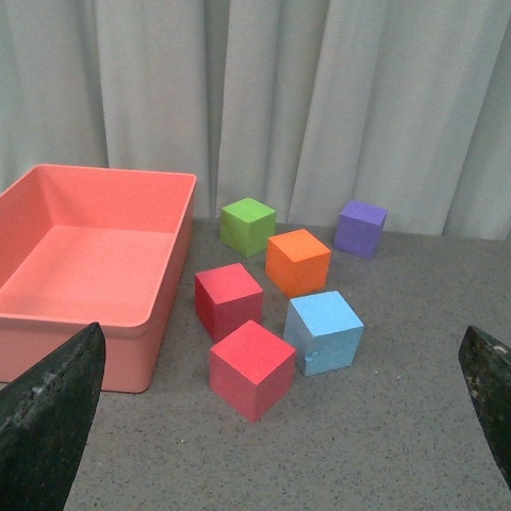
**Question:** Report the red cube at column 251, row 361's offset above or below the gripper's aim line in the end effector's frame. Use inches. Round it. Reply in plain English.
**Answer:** The gripper's vertical error to the red cube at column 251, row 361, expressed in its own frame, is 8 inches down.

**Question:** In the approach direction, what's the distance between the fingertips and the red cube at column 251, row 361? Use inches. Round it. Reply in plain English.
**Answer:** The remaining forward travel before the fingers are even with the red cube at column 251, row 361 is 8 inches.

